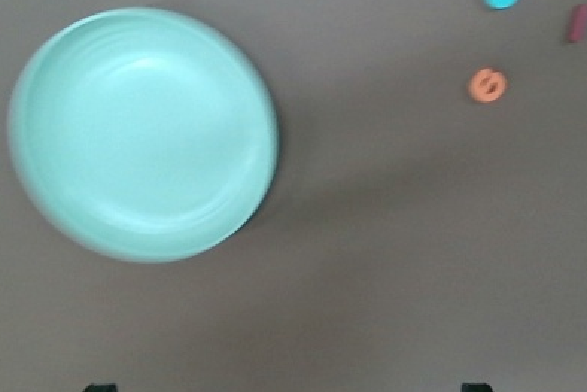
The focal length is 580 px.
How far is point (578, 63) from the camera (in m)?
0.461
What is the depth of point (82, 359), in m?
0.525
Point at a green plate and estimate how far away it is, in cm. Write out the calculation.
Location: (142, 122)
Edges: (143, 9), (143, 261)
Apparent size = 261 - 9 = 252 px
True size ≈ 19.8 cm
Distance from the camera = focal length × true size / apparent size = 580 × 19.8 / 252 = 45.6 cm
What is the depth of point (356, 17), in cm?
44.5
